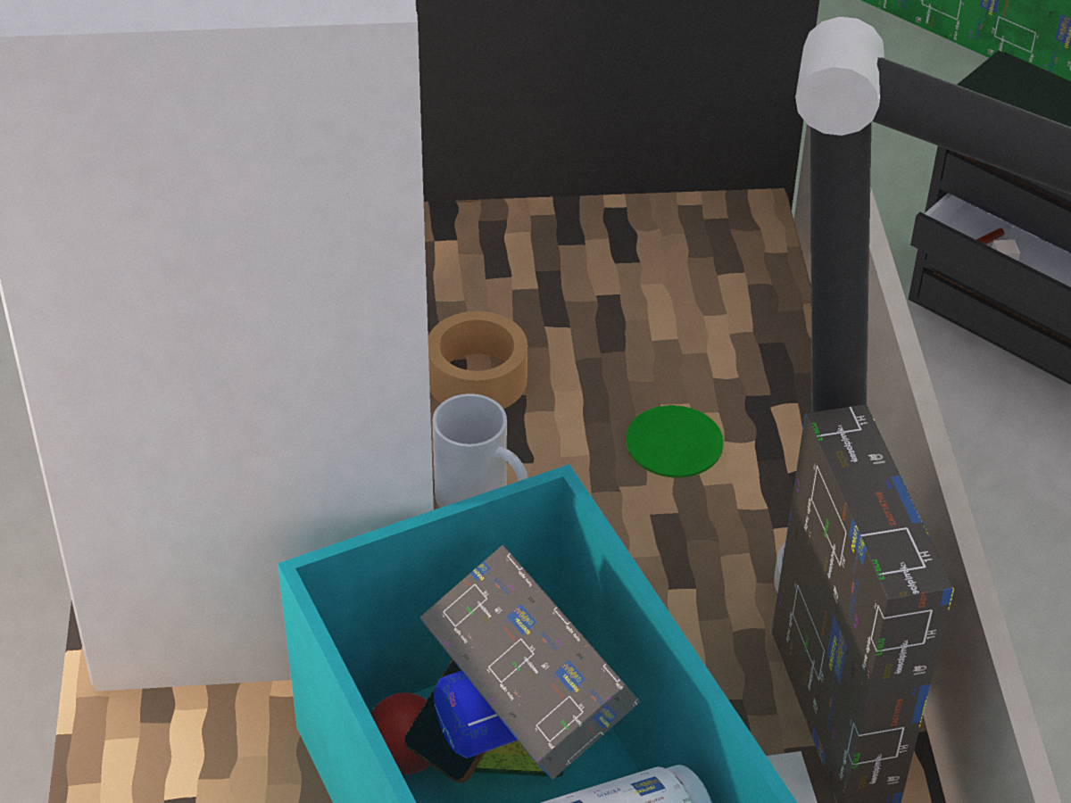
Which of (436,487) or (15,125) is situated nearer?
(15,125)

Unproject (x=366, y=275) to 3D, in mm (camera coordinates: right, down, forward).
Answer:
(-124, -92, 1468)

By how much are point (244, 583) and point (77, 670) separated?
21.3cm

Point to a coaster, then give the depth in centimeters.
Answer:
(674,441), 200.8 centimeters

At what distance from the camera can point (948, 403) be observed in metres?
3.314

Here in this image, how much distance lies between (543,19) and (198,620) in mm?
769

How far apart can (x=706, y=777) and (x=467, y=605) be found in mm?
232

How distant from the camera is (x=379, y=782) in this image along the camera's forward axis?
1.489m

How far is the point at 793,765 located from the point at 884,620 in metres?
0.260

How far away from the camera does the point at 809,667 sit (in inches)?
68.25

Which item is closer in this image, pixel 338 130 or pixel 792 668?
pixel 338 130

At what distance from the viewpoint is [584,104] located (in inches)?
86.63

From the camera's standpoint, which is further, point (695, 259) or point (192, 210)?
point (695, 259)

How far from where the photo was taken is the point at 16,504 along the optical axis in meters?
3.127

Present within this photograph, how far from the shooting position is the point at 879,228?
6.593 ft

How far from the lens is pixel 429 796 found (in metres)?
1.706

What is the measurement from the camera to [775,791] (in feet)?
4.777

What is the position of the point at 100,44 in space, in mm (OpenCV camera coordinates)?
(-284, -233, 1310)
